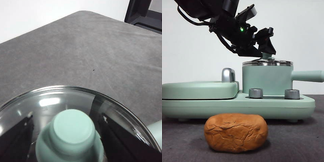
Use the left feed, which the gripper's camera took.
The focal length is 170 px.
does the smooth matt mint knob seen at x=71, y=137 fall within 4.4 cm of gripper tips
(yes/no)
yes

